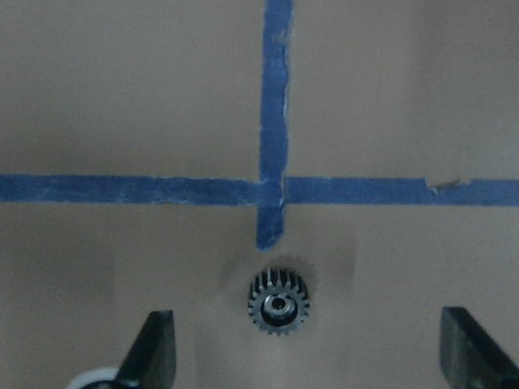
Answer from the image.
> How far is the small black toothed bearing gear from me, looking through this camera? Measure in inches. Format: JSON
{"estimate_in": 6.4}
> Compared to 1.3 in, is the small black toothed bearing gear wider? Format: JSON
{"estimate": false}
